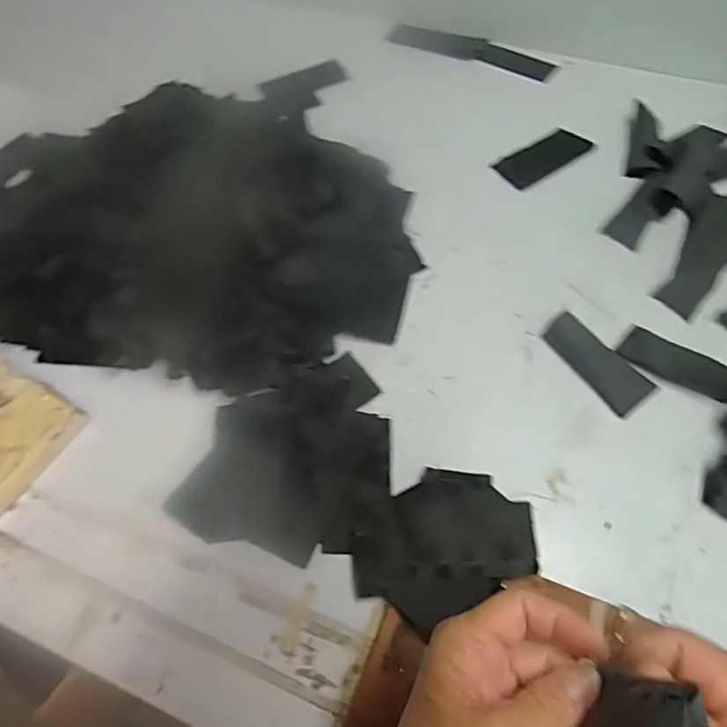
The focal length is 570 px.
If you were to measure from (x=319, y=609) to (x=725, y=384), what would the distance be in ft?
1.263

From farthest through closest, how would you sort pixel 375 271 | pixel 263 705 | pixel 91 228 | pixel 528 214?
pixel 528 214 > pixel 375 271 > pixel 91 228 > pixel 263 705

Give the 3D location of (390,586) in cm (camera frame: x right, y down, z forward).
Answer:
(1.9, 16.2, 41.6)

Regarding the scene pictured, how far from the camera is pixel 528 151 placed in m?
0.677

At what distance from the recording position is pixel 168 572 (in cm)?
44.2

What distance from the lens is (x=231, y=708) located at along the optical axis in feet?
1.300

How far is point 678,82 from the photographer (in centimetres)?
73.0

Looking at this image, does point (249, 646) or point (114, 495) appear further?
point (114, 495)

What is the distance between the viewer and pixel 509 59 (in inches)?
30.92

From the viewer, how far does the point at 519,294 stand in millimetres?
563

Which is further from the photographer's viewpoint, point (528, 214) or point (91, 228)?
point (528, 214)

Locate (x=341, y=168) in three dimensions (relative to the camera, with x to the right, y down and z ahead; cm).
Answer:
(-2.3, -20.2, 59.4)

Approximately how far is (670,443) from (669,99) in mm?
480

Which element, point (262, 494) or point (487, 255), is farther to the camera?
point (487, 255)

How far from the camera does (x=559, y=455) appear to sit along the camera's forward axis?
48.0 centimetres

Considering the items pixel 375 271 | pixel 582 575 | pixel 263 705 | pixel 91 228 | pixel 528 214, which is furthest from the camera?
pixel 528 214

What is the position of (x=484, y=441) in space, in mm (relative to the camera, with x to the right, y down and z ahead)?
(103, 66, 486)

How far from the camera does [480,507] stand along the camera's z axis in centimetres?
44.0

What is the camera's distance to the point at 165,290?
50.5 centimetres

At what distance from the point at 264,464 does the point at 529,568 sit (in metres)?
0.221

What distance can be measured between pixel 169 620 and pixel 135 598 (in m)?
0.034

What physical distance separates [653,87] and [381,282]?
1.573 ft

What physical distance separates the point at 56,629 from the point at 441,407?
345mm
